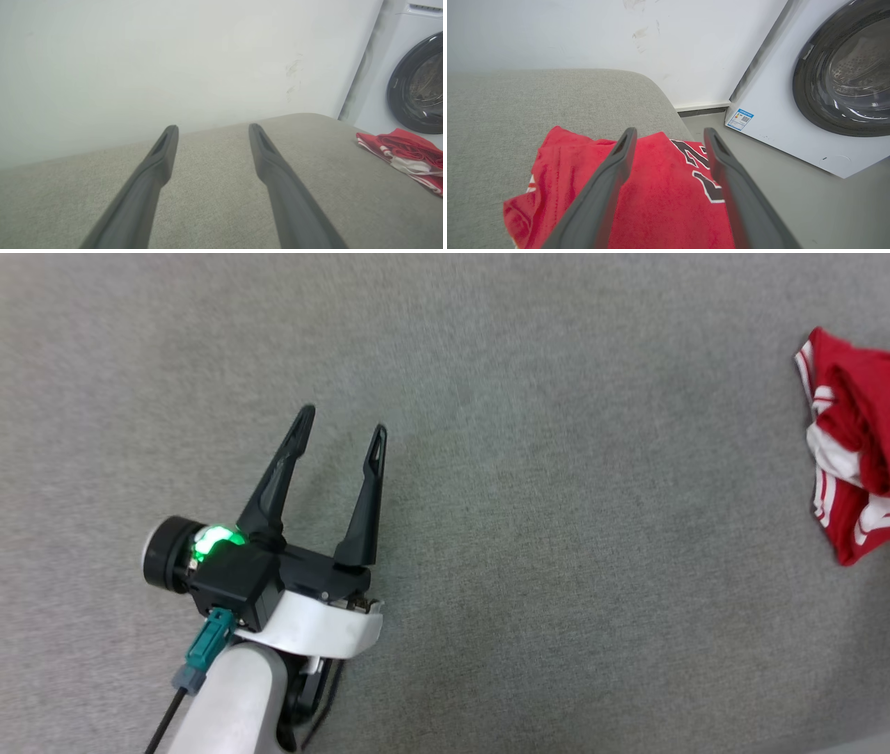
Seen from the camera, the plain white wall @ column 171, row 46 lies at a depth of 452 mm.
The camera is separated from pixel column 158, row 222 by 191 mm.
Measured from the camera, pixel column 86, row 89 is 400 mm away.
